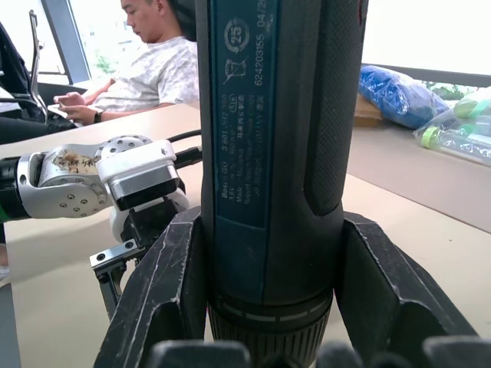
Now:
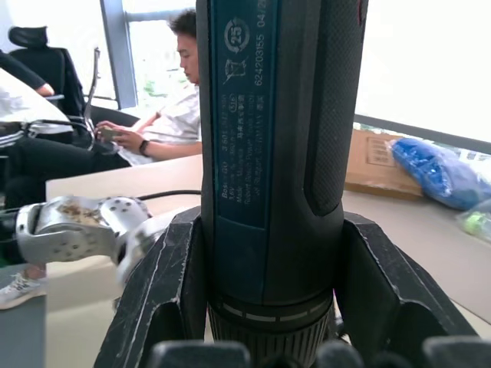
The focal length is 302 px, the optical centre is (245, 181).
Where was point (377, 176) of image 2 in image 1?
hidden
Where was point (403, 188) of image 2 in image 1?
[364, 114]
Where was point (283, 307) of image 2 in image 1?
on the gripper
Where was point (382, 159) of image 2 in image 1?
hidden
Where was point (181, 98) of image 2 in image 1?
[135, 58]
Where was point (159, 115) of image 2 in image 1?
[114, 80]
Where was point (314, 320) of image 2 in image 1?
on the gripper
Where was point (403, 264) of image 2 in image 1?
on the gripper
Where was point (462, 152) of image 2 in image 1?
[417, 84]
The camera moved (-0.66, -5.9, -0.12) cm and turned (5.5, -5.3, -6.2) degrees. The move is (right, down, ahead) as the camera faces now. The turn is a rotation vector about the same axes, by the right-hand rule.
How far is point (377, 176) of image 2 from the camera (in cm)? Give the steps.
Match in image 1: hidden, so can't triangulate
Estimated depth ≈ 60.8 cm
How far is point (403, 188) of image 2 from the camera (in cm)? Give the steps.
Match in image 1: (364, 114)
Lens distortion: small
Corrected for the turn = (364, 114) rotated by (-5.5, 5.3, 6.2) degrees = (401, 157)
Shift in y = 157 − 188 = -31 px
Pixels from centre = 157 − 181 = -24 px
Depth = (focal length × move down − pixels from centre × move ahead) / shift = (302 × (-5.9) − (-24) × (-0.12)) / (-31) = (-1781.8 − 2.88) / (-31) = -1784.68 / (-31) = 57.6 cm
